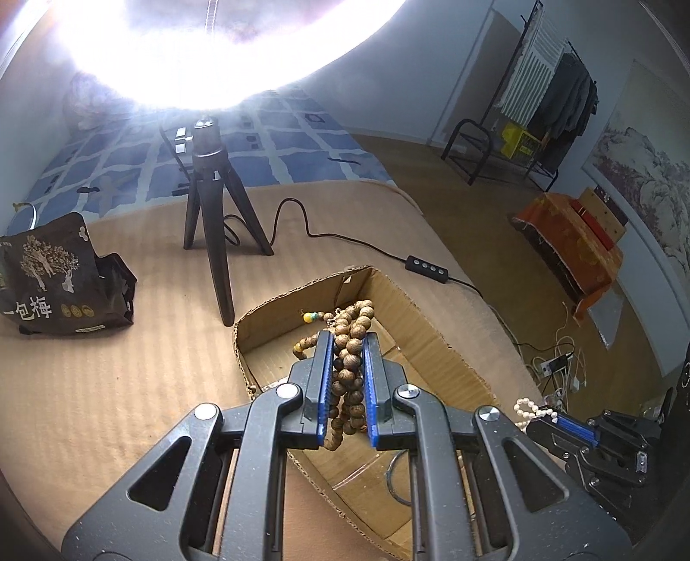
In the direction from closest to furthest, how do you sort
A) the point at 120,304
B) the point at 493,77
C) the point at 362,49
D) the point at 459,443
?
the point at 459,443
the point at 120,304
the point at 362,49
the point at 493,77

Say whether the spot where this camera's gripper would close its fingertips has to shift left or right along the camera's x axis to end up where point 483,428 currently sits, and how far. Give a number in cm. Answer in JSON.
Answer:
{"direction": "right", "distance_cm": 3.8}

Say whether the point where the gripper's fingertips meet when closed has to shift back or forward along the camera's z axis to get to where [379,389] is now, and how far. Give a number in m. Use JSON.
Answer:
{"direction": "back", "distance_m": 0.053}

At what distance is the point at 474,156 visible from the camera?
6.386ft

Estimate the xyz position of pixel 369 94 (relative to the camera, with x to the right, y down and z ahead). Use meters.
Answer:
(0.140, -1.082, 1.358)

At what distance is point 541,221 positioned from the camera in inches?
46.93

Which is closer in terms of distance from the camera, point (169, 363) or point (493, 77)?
point (169, 363)

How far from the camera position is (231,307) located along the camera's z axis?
0.862ft

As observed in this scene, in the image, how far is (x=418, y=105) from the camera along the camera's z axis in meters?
1.516

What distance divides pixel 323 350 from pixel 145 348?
23.5cm

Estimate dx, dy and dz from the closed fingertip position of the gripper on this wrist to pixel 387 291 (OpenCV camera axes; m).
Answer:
(0.044, -0.014, 0.150)

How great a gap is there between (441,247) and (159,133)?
29.23 inches

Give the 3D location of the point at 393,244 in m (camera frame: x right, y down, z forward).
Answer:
(0.075, -0.043, 0.416)

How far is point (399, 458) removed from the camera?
0.206 meters

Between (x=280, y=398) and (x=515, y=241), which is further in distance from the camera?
(x=515, y=241)

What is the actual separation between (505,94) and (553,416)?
179.6cm

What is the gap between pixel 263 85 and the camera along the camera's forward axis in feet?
0.469

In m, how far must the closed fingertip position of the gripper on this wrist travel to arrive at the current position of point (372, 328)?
0.170

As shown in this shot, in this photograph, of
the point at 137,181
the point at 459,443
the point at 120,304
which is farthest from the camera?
the point at 137,181

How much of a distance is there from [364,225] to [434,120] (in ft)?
5.655

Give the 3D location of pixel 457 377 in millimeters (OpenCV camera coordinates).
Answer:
(113, 107, 240)

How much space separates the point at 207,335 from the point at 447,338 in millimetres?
289

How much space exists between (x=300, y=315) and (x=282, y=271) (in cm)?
8.5

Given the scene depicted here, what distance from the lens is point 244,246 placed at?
1.101ft

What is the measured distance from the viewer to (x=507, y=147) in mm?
1528

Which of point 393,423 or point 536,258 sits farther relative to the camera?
point 536,258

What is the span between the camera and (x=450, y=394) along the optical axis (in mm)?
249
